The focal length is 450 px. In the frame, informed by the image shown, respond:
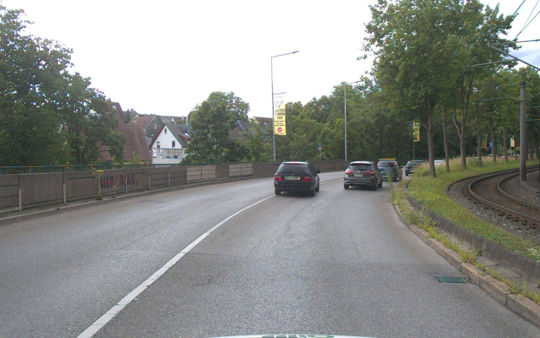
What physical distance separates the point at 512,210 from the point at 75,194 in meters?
13.4

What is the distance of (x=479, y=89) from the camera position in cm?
5032

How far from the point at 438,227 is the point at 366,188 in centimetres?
1564

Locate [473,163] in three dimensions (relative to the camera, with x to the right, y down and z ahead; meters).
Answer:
(21.36, -0.25, 48.70)

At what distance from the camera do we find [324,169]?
48.3 metres

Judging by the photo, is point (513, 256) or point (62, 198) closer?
point (513, 256)

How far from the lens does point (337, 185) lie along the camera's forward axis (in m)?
28.0

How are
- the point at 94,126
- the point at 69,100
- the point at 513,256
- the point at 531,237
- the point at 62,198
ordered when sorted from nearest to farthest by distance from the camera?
1. the point at 513,256
2. the point at 531,237
3. the point at 62,198
4. the point at 69,100
5. the point at 94,126

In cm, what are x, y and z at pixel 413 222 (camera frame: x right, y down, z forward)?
(341, 133, 1119)

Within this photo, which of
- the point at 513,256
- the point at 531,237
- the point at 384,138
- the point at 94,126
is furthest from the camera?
the point at 384,138

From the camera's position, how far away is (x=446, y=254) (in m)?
8.00

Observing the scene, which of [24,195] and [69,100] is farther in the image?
[69,100]

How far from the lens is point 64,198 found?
13.5 meters

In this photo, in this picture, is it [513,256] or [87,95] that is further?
[87,95]

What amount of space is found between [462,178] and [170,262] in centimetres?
2915

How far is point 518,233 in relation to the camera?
28.2 feet

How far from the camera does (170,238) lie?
9.08 meters

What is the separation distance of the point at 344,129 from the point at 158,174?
5080cm

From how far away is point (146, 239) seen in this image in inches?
353

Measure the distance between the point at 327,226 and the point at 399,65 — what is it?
2106cm

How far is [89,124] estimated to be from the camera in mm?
26326

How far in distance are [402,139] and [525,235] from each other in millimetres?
72359

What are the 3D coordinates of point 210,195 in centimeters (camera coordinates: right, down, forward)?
(-281, 120, 1993)
